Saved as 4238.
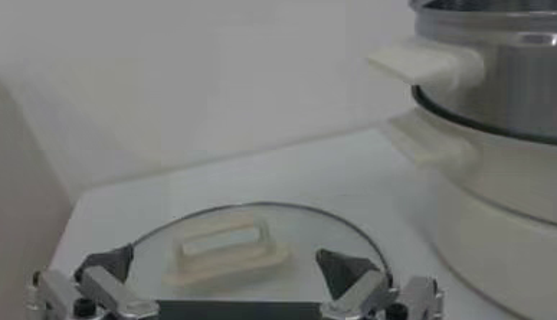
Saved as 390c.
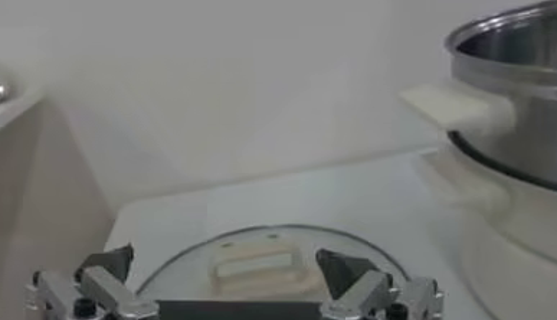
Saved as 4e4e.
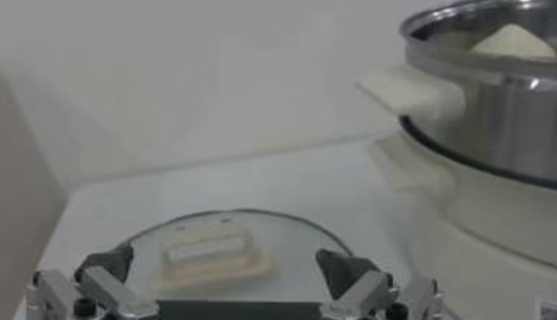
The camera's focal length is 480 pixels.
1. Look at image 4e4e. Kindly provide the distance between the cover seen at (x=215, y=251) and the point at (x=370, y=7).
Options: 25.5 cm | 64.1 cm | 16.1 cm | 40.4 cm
40.4 cm
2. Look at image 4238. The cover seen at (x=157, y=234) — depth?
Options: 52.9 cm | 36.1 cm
52.9 cm
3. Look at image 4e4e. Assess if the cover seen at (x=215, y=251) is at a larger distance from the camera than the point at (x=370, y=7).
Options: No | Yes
No
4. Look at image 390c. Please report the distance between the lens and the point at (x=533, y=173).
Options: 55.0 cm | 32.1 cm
32.1 cm
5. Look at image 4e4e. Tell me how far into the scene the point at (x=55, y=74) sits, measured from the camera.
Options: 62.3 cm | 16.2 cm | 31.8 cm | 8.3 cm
62.3 cm
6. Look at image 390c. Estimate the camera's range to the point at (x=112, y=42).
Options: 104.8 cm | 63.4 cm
63.4 cm
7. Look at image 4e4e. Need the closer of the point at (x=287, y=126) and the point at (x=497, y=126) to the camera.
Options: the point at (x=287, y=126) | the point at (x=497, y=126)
the point at (x=497, y=126)
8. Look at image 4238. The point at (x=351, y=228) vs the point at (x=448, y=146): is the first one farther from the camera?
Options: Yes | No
Yes
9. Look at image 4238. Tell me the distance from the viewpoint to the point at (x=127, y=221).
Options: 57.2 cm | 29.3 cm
57.2 cm
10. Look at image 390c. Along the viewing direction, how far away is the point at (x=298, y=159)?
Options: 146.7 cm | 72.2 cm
72.2 cm
